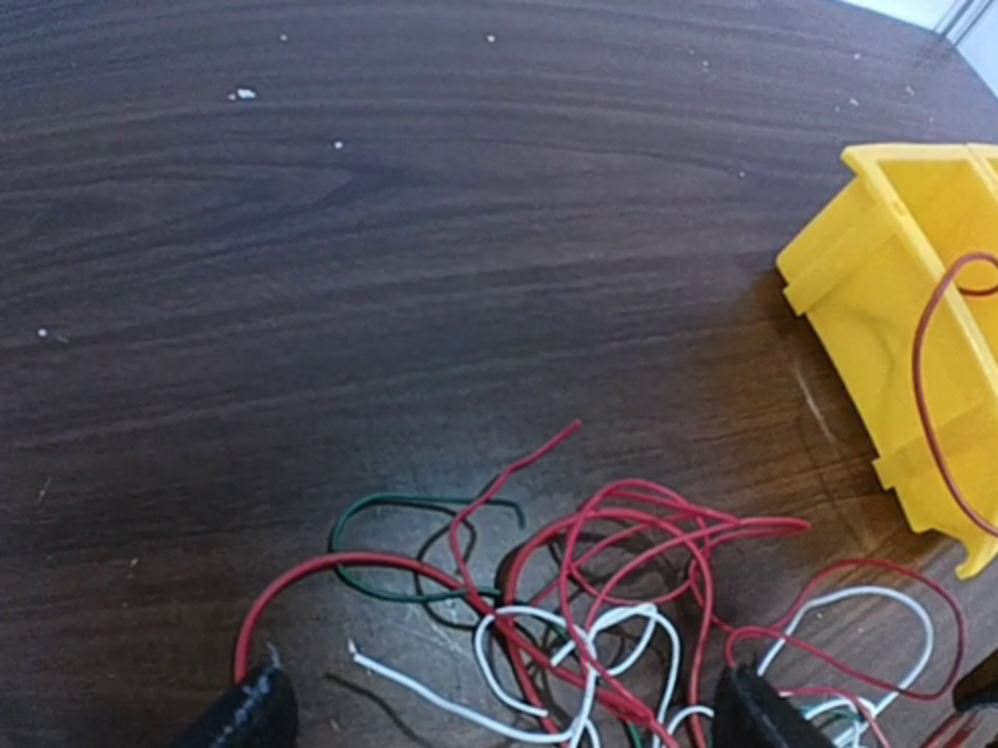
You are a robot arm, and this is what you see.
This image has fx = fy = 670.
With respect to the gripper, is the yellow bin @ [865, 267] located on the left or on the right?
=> right
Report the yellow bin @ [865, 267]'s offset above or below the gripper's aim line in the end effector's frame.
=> up 1.6 cm
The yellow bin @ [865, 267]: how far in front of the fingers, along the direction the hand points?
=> 18.6 cm
